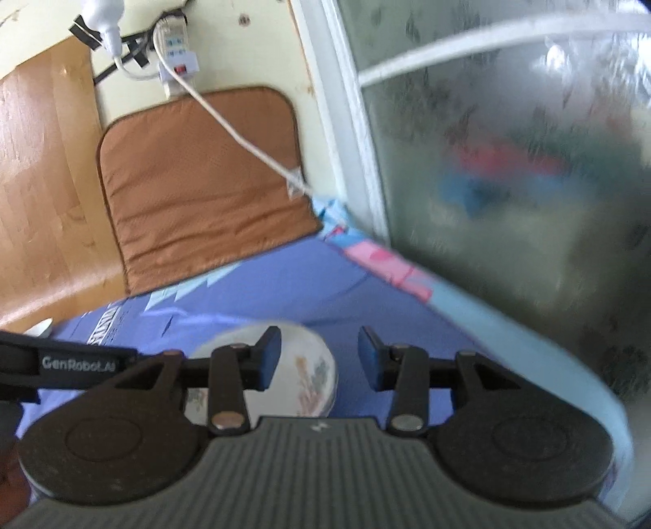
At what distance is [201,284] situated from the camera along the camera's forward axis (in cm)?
40.9

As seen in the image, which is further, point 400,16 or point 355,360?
point 400,16

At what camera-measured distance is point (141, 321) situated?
33.7 cm

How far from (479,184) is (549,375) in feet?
0.846

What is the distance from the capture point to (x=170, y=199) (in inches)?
18.86

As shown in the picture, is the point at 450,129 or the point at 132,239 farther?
the point at 132,239

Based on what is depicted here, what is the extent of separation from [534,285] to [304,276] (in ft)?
0.933

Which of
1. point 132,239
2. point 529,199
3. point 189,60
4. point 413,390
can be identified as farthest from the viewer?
point 132,239

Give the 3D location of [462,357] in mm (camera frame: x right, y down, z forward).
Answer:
(45, 30, 82)

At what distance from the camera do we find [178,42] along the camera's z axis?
0.378 meters

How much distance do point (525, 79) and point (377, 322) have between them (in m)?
0.273

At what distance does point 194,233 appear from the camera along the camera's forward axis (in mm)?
511

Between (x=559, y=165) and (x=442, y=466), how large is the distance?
0.979ft

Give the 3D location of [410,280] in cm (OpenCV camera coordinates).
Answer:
(9.0, 2.0, 28.1)

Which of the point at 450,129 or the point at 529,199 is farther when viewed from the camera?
the point at 450,129

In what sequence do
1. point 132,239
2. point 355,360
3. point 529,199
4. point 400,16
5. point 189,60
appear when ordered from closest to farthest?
point 355,360 → point 529,199 → point 400,16 → point 189,60 → point 132,239

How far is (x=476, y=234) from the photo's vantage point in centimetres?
37.5

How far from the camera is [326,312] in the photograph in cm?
26.8

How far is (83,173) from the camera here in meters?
0.414

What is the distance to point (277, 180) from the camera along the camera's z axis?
54.6cm

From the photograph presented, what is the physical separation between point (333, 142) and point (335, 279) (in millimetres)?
340

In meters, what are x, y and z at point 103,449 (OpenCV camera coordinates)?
(-0.040, 0.036, 0.038)

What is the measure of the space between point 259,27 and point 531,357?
65.1 centimetres
